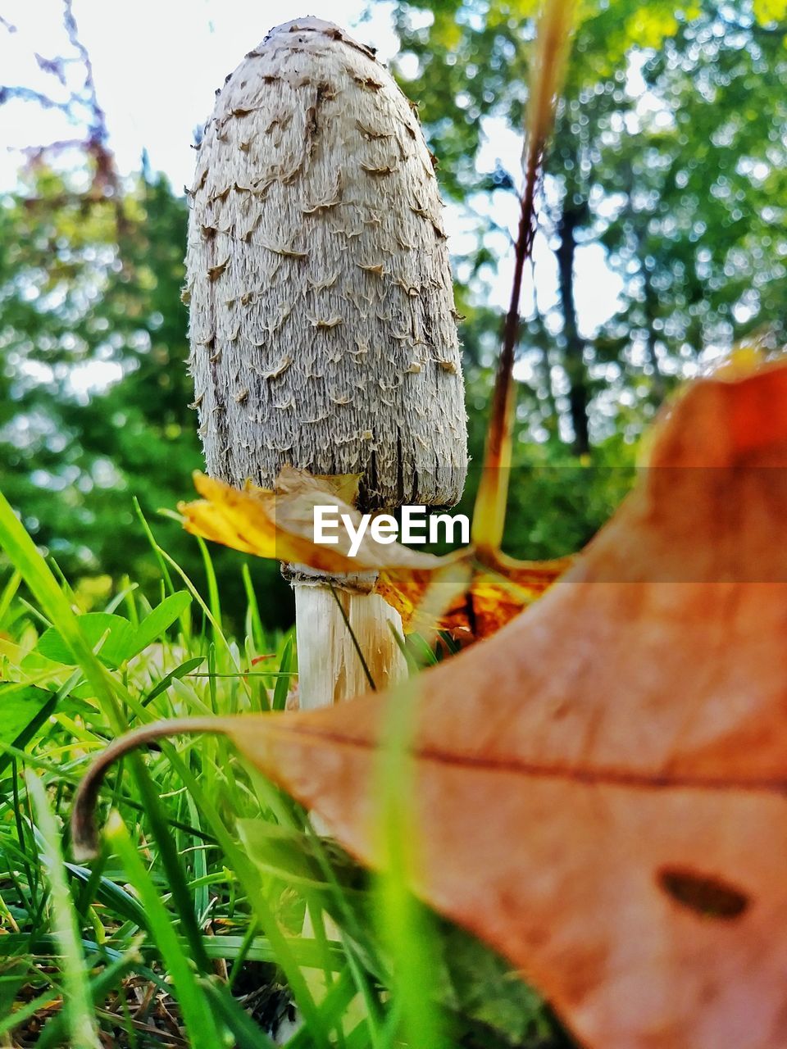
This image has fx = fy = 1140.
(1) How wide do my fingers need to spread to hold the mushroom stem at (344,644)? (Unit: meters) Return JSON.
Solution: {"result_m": 0.022}
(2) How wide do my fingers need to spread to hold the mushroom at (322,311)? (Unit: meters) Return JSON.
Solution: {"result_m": 0.054}
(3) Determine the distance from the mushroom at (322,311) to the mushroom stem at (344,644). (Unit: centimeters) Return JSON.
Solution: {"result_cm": 6.9}
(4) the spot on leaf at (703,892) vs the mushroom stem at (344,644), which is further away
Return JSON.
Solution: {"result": "mushroom stem"}
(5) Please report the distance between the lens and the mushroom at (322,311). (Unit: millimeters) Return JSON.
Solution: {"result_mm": 226}
